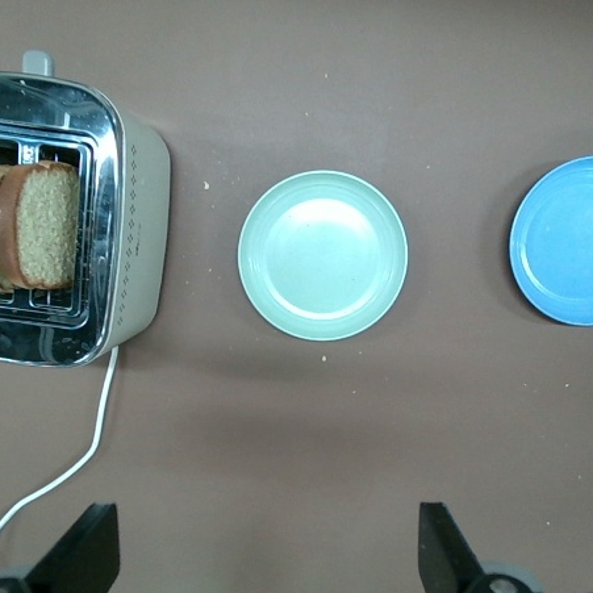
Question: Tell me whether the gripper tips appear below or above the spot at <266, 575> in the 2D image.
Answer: above

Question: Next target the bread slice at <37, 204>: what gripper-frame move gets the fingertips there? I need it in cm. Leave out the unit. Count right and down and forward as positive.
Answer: [-20.6, -13.5, +26.1]

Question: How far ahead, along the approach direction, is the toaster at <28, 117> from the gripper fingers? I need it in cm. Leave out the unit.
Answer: 27.4

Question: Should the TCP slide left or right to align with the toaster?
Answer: left

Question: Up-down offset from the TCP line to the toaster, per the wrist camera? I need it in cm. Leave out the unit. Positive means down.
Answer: -20.8

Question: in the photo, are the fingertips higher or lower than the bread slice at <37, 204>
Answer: lower

